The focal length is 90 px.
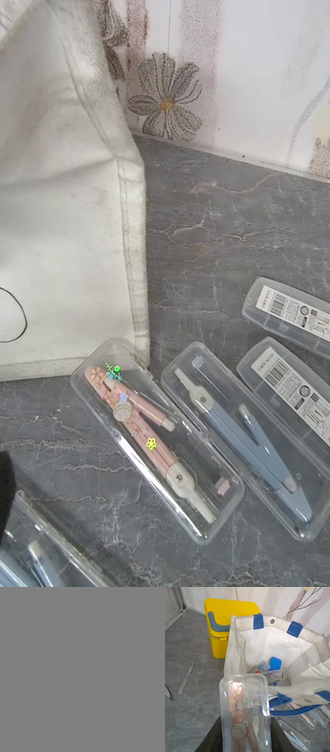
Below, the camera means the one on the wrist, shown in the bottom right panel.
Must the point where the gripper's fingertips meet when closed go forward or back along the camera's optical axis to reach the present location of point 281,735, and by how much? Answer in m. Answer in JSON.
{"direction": "back", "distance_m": 0.029}

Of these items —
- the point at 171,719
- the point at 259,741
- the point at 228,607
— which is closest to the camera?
the point at 259,741

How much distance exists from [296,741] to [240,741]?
1.184ft

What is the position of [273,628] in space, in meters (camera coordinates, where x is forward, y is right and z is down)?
(0.299, 0.085, -0.124)

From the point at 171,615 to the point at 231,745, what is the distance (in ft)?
2.02

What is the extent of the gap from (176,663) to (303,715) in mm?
529

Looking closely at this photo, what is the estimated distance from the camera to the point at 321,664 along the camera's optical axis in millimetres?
263

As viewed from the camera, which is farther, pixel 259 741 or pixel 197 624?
pixel 197 624

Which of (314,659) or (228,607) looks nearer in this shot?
(314,659)

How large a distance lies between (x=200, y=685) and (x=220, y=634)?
182 millimetres

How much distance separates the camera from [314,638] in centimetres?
27.0

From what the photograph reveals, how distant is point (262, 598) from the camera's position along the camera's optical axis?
40.7 centimetres

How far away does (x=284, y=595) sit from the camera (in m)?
0.38

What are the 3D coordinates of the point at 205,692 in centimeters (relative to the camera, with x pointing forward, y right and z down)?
(32.3, -14.7, 7.5)

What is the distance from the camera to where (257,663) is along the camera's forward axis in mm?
369

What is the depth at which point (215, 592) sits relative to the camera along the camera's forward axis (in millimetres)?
422

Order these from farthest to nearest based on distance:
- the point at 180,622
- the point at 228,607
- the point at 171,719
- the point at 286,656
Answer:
1. the point at 180,622
2. the point at 286,656
3. the point at 228,607
4. the point at 171,719

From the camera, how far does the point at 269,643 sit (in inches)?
13.32

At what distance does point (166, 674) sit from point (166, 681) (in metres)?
0.02

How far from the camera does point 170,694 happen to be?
0.942 ft

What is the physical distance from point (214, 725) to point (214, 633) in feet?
0.83

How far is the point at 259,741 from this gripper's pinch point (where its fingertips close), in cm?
2.0

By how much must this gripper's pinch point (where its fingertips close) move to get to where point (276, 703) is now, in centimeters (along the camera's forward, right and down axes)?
(6.5, 5.1, 0.5)

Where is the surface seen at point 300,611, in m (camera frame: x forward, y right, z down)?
(0.418, 0.238, -0.247)

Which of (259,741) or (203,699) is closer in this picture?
(259,741)

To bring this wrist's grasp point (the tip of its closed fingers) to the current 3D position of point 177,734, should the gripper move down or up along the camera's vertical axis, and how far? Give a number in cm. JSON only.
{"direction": "down", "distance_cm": 12.3}

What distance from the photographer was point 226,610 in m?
0.31
